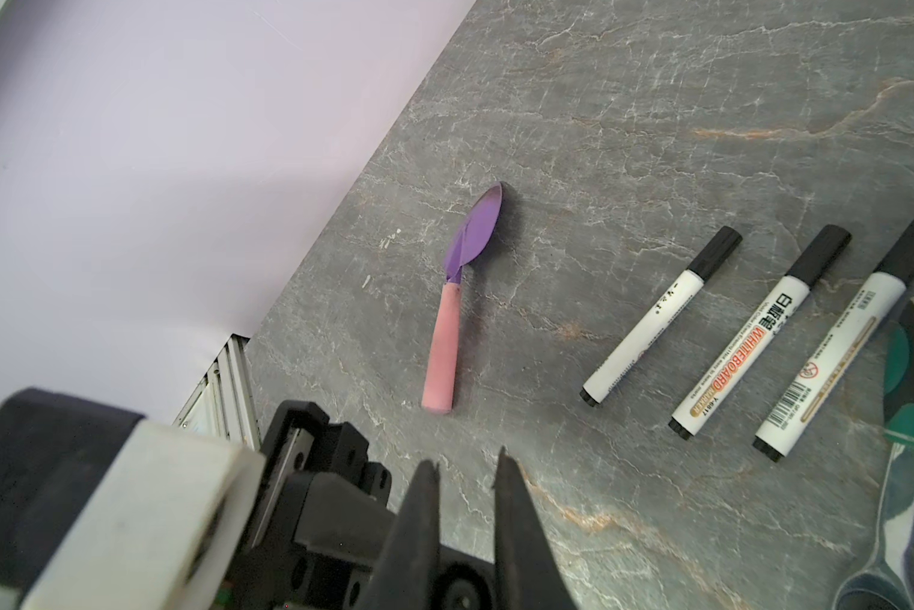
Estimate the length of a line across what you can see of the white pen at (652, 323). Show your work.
Physical size ≈ 13.6 cm
Endpoints: (585, 400), (735, 230)
Size in pixels = √((735 - 585)² + (400 - 230)²) = 227 px
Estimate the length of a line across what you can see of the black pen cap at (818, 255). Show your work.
Physical size ≈ 3.4 cm
Endpoints: (799, 280), (841, 228)
Size in pixels = √((841 - 799)² + (280 - 228)²) = 67 px
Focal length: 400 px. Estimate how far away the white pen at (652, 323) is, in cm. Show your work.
Depth = focal length × physical size / size in pixels = 400 × 13.6 / 227 = 24.0 cm
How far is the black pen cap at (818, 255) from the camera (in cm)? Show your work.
Depth = focal length × physical size / size in pixels = 400 × 3.4 / 67 = 20.3 cm
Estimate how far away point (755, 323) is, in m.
0.222
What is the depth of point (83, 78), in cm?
43.0
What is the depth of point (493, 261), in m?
0.366
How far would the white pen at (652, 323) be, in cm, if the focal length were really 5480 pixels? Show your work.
Depth = focal length × physical size / size in pixels = 5480 × 13.6 / 227 = 328.3 cm
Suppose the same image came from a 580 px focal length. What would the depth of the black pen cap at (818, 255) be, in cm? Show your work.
Depth = focal length × physical size / size in pixels = 580 × 3.4 / 67 = 29.4 cm
